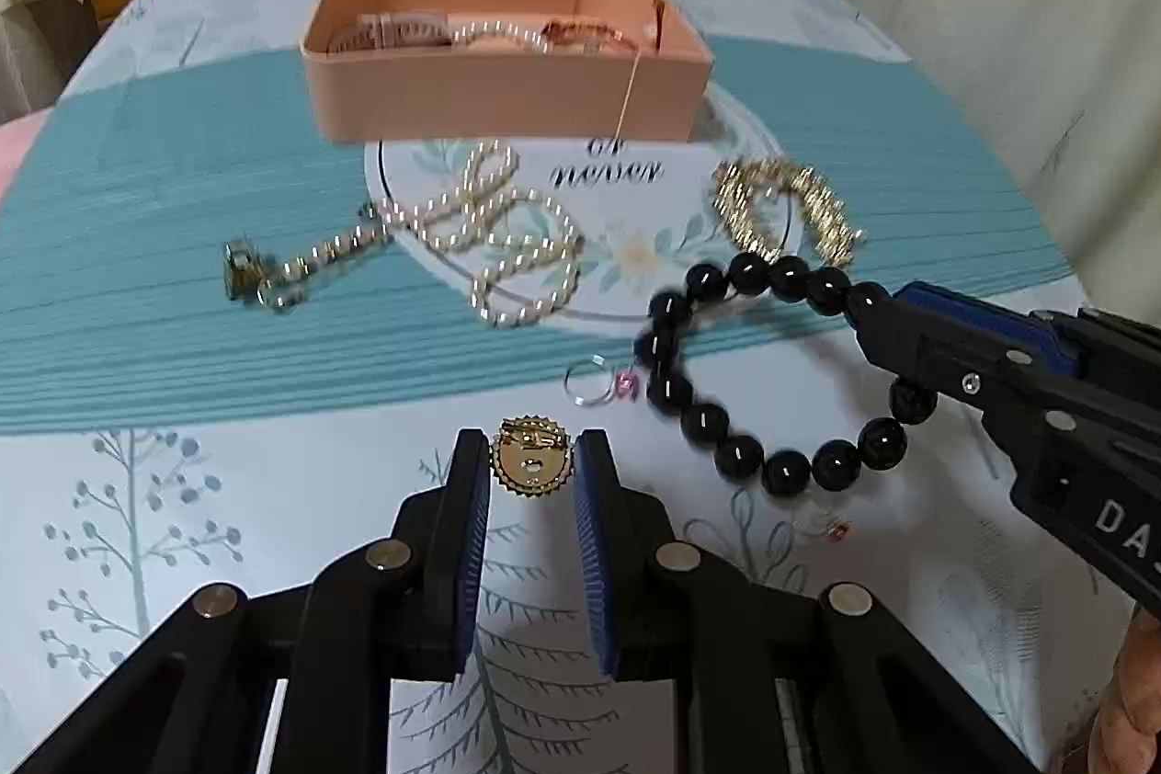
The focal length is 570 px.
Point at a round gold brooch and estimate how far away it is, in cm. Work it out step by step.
Location: (532, 462)
Endpoints: (530, 415), (530, 497)
Size in the image = 497 - 415 = 82 px
Real size ~ 1.9 cm
Distance = focal length * real size / size in the image = 570 * 1.9 / 82 = 13.2 cm
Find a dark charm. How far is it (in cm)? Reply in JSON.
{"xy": [242, 271], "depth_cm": 18.0}
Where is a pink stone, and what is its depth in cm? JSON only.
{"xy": [599, 382], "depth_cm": 18.1}
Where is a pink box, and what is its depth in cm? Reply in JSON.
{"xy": [507, 88], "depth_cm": 22.4}
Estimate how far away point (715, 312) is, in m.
0.202
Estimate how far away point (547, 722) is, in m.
0.121
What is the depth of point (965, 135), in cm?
32.1
